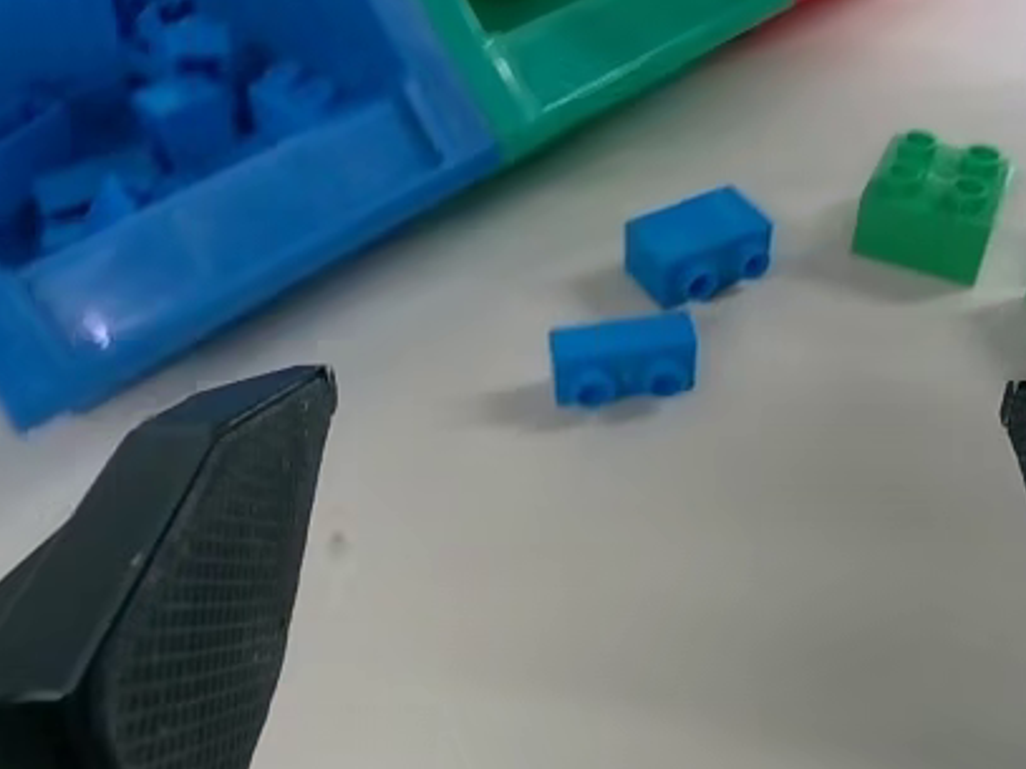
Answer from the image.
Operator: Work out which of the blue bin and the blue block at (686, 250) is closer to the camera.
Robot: It looks like the blue block is nearer.
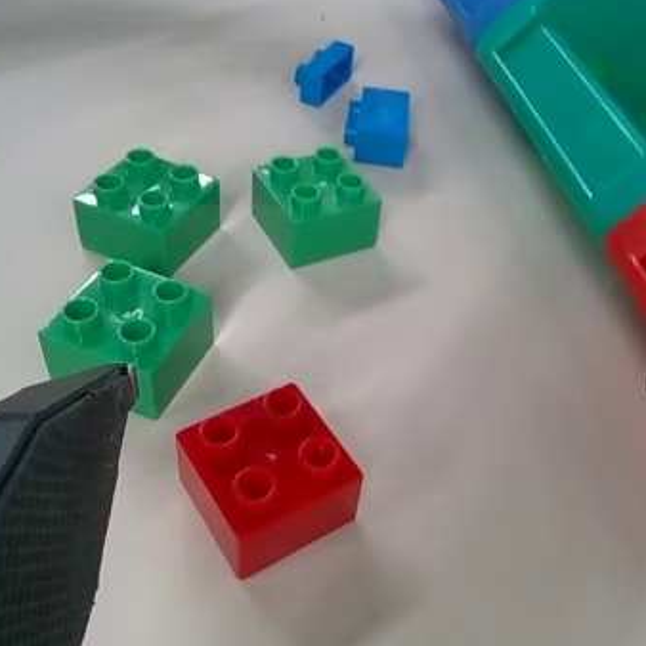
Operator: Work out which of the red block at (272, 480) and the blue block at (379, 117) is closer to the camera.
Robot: It looks like the red block is nearer.
